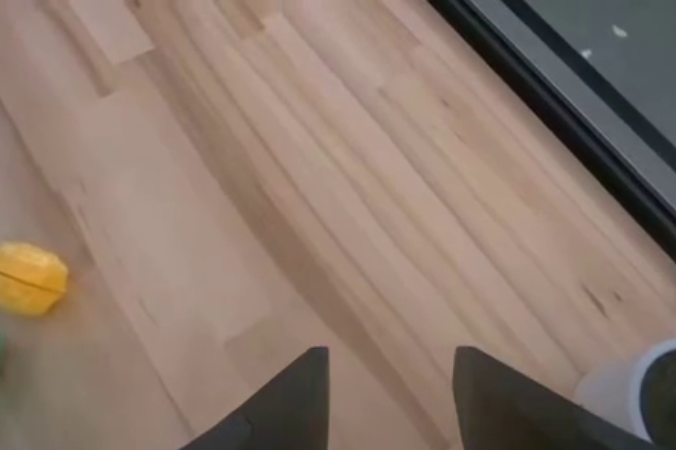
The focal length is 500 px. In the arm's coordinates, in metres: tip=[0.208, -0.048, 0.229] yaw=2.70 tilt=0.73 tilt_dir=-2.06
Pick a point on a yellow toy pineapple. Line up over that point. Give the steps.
Yellow toy pineapple: at (17, 273)
Going straight down, the gripper lands at: (350, 433)
Gap right in the picture ≈ -0.218 m
Gap up in the picture ≈ 0.092 m
Picture right, in the arm's axes = (cos(yaw), sin(yaw)) = (cos(2.70), sin(2.70)) = (-0.904, 0.427)
Picture up, in the arm's axes = (-sin(yaw), cos(yaw)) = (-0.427, -0.904)
Move = gap right · picture right + gap up · picture up = -0.218 · (-0.904, 0.427) + 0.092 · (-0.427, -0.904) = (0.158, -0.176) m
Goal = tip + move = (0.208, -0.048) + (0.158, -0.176) = (0.366, -0.224) m
Distance to move = √(0.158² + (-0.176)²) = 0.237 m
Already lined up (within 0.02 m)? 0.237 ≥ 0.02, so no
